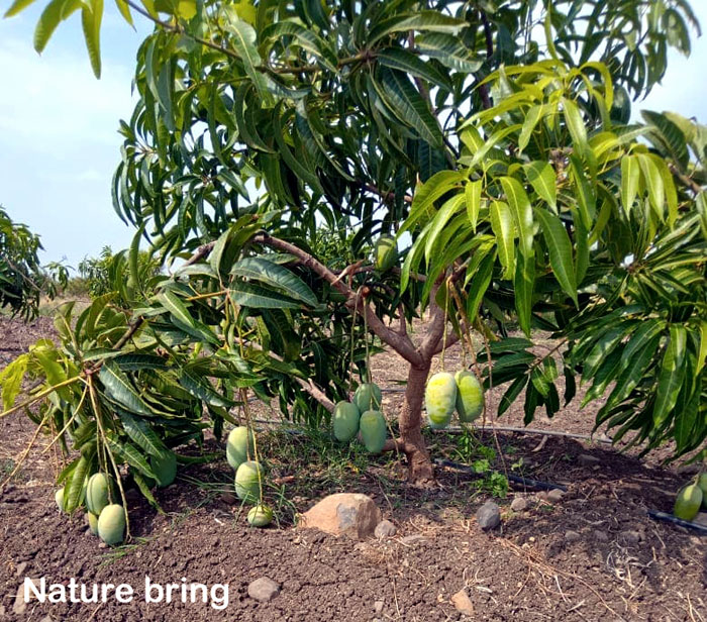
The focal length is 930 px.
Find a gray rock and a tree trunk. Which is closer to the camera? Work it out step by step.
Gray rock: pixel (343, 515), depth: about 194.7 cm
Tree trunk: pixel (414, 426), depth: about 225.3 cm
Comparison: 194.7 < 225.3
Closer: gray rock
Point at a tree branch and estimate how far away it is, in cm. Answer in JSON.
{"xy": [351, 299], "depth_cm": 203.2}
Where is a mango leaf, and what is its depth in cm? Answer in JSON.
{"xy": [670, 374], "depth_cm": 168.1}
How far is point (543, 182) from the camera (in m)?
1.465
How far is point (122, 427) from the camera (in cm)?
191.2
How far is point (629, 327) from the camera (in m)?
1.762
